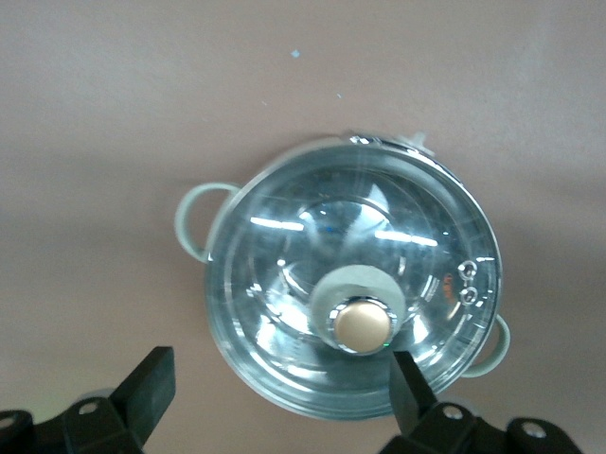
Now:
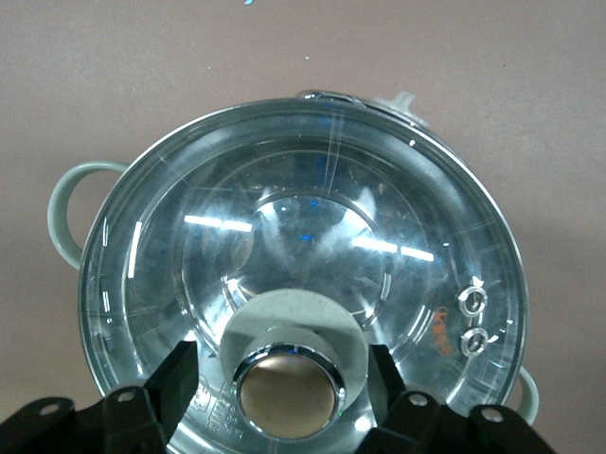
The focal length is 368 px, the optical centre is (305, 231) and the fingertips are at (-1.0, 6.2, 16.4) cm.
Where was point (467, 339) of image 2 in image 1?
[463, 294]
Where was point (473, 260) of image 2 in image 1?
[466, 244]
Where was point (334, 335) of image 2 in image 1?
[384, 292]
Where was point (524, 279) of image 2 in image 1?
[498, 256]
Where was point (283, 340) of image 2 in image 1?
[356, 294]
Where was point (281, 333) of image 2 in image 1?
[354, 291]
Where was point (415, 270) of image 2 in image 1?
[423, 252]
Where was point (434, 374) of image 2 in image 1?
[443, 317]
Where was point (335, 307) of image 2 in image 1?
[385, 275]
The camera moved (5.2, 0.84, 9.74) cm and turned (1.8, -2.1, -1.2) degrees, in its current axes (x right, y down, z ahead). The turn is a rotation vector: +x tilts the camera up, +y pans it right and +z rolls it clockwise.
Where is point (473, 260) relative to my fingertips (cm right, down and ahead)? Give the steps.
In image 1: (466, 244)
Lens distortion: small
Corrected for the turn = (466, 244) rotated by (-1.8, 2.1, 1.2) degrees = (482, 259)
Disparity in x = 482 − 473 = 9 px, too small to triangulate
Estimated depth ≈ 18.5 cm
Right of the camera = (x − centre x) × depth ÷ focal length = (473 − 305) × 18.5 ÷ 368 = 8.4 cm
Down from the camera = (y − centre y) × depth ÷ focal length = (260 − 231) × 18.5 ÷ 368 = 1.5 cm
Offset = (right, down, depth) − fingertips = (8.4, 1.5, 18.5) − (-1.0, 6.2, 16.4) = (9.4, -4.7, 2.1) cm
Would closing now pinch that exact spot? no
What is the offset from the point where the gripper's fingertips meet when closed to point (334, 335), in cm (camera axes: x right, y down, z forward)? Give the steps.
In image 1: (384, 292)
Lens distortion: small
Corrected for the turn = (384, 292) rotated by (-1.8, 2.1, 1.2) degrees = (397, 306)
Disparity in x = 397 − 334 = 63 px
Pixels from centre = 397 − 305 = 92 px
Depth = (focal length × move right − pixels from centre × move ahead) ÷ disparity = (368 × 5.2 − 92 × 9.74) ÷ 63 = (1913.6 − 896.08) ÷ 63 = 1017.52 ÷ 63 = 16.2 cm
Right of the camera = (x − centre x) × depth ÷ focal length = (334 − 305) × 16.2 ÷ 368 = 1.3 cm
Down from the camera = (y − centre y) × depth ÷ focal length = (335 − 231) × 16.2 ÷ 368 = 4.6 cm
Offset = (right, down, depth) − fingertips = (1.3, 4.6, 16.2) − (-1.0, 6.2, 16.4) = (2.3, -1.6, -0.2) cm
Would closing now pinch that exact spot? maybe
